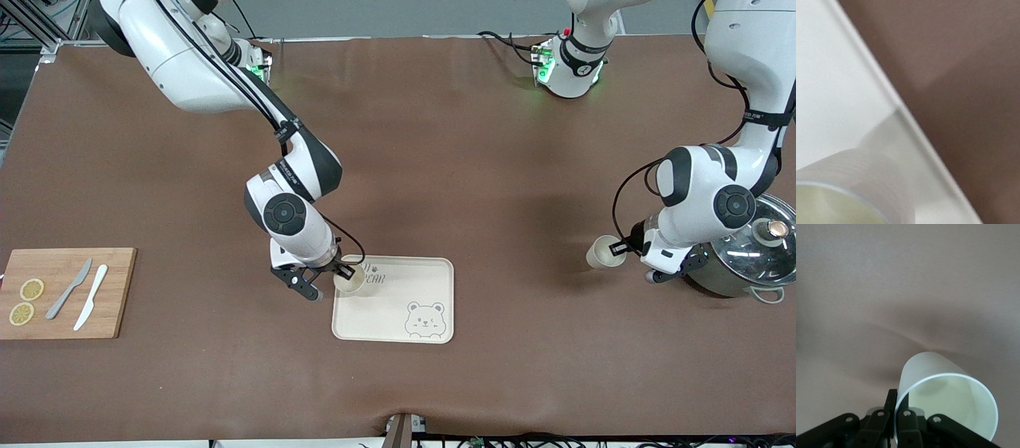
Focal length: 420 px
The depth of the spot at pixel (850, 99) is 25 centimetres.
Of the spot at pixel (873, 183) and the spot at pixel (803, 149), the one farther from the camera is the spot at pixel (803, 149).
The distance between the lens and the spot at pixel (814, 79) is 25 centimetres.
The range from the camera to the spot at pixel (956, 80) is 24 centimetres.
